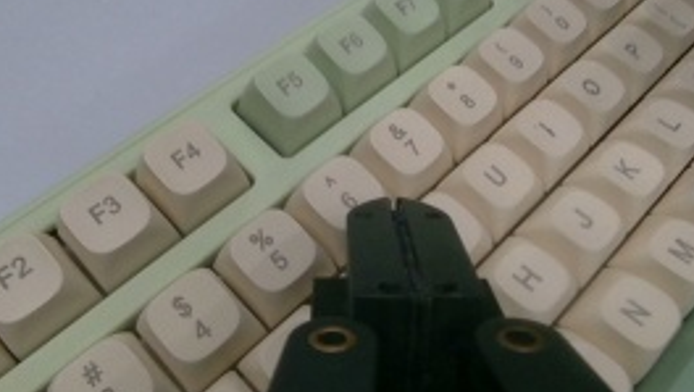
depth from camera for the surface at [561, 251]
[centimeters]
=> The surface at [561, 251] sits about 11.7 cm away.
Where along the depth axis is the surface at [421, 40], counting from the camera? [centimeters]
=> About 14.3 cm.
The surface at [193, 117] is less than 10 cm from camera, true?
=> No
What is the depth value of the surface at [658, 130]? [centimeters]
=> 13.5 cm from the camera.
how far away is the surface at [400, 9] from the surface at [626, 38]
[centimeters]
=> About 6.0 cm apart.
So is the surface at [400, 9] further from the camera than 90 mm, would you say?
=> Yes
